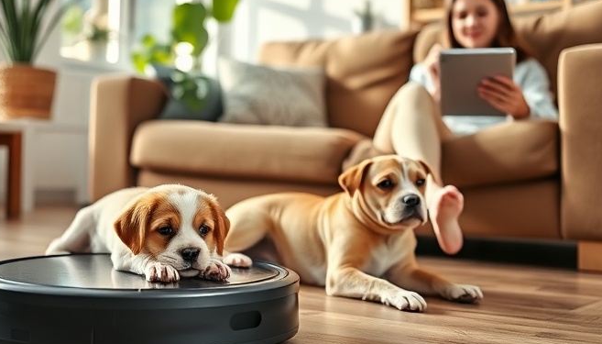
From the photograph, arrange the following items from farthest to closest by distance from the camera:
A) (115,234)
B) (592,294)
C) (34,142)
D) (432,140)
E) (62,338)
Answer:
(34,142)
(432,140)
(592,294)
(115,234)
(62,338)

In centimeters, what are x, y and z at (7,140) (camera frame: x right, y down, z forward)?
(-137, -15, 361)

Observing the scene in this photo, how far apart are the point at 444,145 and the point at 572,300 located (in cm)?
80

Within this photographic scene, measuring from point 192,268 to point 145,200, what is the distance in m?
0.12

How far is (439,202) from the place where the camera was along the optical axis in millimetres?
1687

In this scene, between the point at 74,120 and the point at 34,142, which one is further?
the point at 74,120

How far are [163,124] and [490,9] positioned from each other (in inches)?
48.5

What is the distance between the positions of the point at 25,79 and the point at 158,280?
310 cm

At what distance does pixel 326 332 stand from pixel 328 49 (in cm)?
228

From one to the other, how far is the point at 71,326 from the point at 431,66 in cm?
187

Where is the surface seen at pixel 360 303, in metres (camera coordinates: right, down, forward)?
(0.12, 0.26, 1.52)

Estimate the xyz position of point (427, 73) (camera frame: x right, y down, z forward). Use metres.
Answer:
(0.43, -0.34, 2.66)

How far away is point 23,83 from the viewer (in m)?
3.84

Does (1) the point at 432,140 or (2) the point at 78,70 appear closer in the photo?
(1) the point at 432,140

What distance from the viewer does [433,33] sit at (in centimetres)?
307

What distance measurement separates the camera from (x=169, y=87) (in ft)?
10.1

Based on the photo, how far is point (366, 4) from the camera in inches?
193

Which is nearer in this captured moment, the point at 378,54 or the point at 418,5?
the point at 378,54

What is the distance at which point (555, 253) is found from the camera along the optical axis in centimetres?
263

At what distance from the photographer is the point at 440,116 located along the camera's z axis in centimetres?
236

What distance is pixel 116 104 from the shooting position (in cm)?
296

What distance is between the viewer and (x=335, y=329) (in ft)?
4.07

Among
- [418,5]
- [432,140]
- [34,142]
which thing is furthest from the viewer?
[418,5]
